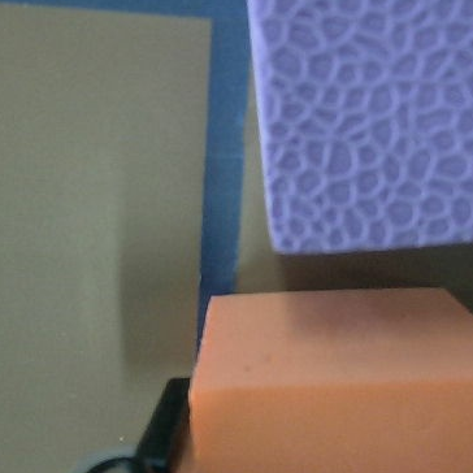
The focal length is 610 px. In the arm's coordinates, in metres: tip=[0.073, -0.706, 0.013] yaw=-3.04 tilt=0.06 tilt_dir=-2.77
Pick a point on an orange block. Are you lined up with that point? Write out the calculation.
Orange block: pixel (361, 415)
Going straight down, the gripper lands at: (338, 402)
Gap right in the image ≈ 0.000 m
Gap up in the image ≈ 0.018 m (measured in the arm's xy plane; from this camera angle, the point appears below the landing spot)
Image right, in the arm's axes = (cos(yaw), sin(yaw)) = (cos(-3.04), sin(-3.04)) = (-0.995, -0.101)
Image up, in the arm's axes = (-sin(yaw), cos(yaw)) = (0.101, -0.995)
Move = gap right · image right + gap up · image up = 0.000 · (-0.995, -0.101) + 0.018 · (0.101, -0.995) = (0.002, -0.018) m
New position = tip + move = (0.073, -0.706) + (0.002, -0.018) = (0.075, -0.724) m
Length of the move = √(0.002² + (-0.018)²) = 0.018 m
Lined up (within 0.02 m)? 0.018 < 0.02, so yes
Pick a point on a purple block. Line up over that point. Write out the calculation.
Purple block: pixel (448, 89)
Going straight down, the gripper lands at: (338, 402)
Gap right in the image ≈ 0.011 m
Gap up in the image ≈ 0.075 m
Image right, in the arm's axes = (cos(yaw), sin(yaw)) = (cos(-3.04), sin(-3.04)) = (-0.995, -0.101)
Image up, in the arm's axes = (-sin(yaw), cos(yaw)) = (0.101, -0.995)
Move = gap right · image right + gap up · image up = 0.011 · (-0.995, -0.101) + 0.075 · (0.101, -0.995) = (-0.003, -0.076) m
New position = tip + move = (0.073, -0.706) + (-0.003, -0.076) = (0.070, -0.782) m
Length of the move = √((-0.003)² + (-0.076)²) = 0.076 m
Already lined up (within 0.02 m)? 0.076 ≥ 0.02, so no
